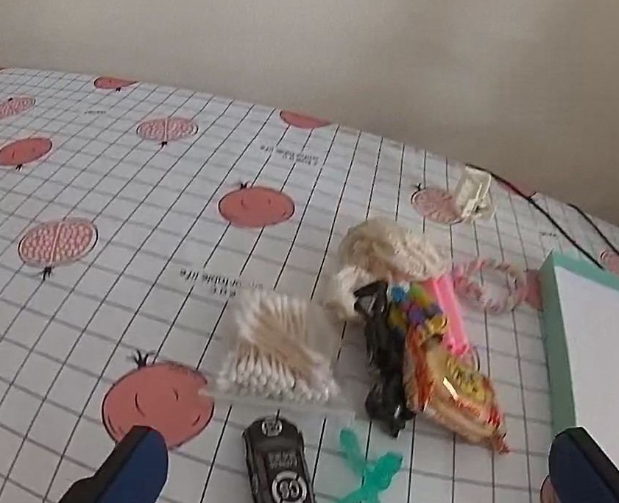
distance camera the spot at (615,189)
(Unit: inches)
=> Roughly 23.3 in.
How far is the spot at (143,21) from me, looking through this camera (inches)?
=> Roughly 26.1 in.
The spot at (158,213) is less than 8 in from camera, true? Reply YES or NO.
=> NO.
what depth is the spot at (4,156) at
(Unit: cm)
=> Roughly 41.1 cm.
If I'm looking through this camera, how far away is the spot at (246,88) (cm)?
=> Roughly 69.0 cm.
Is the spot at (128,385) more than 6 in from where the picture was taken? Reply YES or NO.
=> YES.
